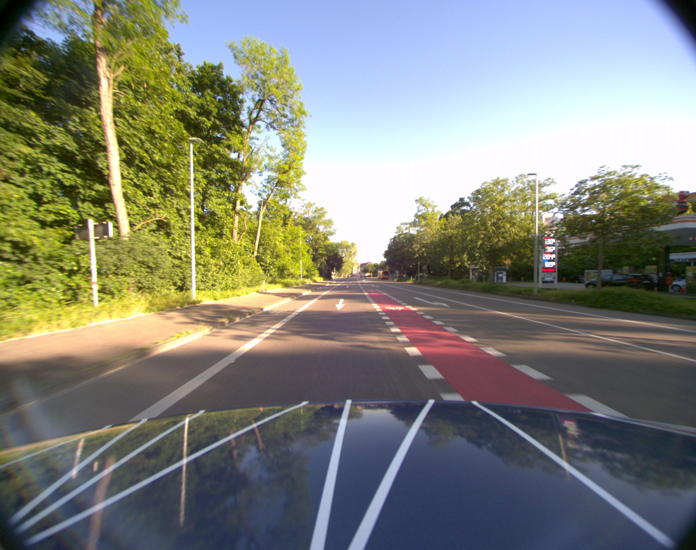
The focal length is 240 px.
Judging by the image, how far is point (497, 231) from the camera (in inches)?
801

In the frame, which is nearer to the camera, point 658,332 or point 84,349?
point 84,349

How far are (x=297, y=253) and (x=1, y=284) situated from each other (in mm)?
34775

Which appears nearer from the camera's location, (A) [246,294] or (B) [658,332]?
(B) [658,332]

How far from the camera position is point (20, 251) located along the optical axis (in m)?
6.99

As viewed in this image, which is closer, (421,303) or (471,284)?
(421,303)

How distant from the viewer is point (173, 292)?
13093 millimetres

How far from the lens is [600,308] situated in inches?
467

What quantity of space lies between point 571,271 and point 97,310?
67.1 metres

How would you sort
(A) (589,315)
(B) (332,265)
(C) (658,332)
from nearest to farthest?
(C) (658,332), (A) (589,315), (B) (332,265)

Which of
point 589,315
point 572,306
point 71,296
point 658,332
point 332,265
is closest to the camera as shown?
point 658,332

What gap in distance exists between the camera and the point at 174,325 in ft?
26.5

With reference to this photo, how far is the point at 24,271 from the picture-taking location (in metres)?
7.41

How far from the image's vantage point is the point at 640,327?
7.76 meters

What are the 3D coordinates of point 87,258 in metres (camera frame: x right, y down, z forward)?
(-9.43, -0.70, 8.79)

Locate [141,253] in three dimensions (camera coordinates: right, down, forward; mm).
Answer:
(-8879, -1038, 10426)

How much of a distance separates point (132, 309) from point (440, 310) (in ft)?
39.1

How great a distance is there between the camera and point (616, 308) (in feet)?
37.1

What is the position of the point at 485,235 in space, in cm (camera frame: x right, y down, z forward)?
(1325, -410, 2388)

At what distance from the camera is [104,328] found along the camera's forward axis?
7.34 metres

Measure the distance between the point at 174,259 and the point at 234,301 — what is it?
15.4 ft

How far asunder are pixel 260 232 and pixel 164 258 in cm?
1717

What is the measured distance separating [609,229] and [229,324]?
1914cm
